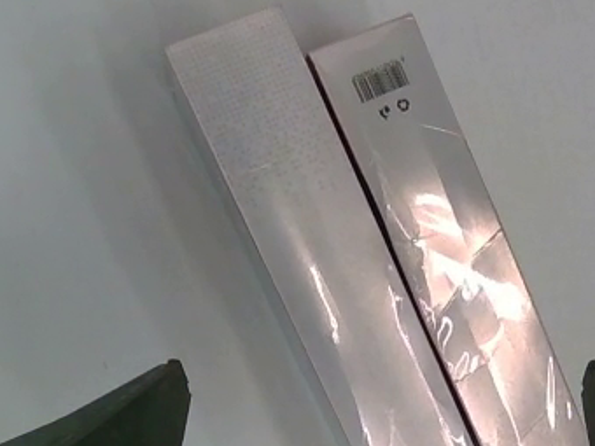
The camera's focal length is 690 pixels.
1. how far till the fingertips are even with the silver carton seen at (378, 77)
12.6 cm
2. Lateral offset, tool tip to the silver carton seen at (378, 77)?
left: 0.2 cm
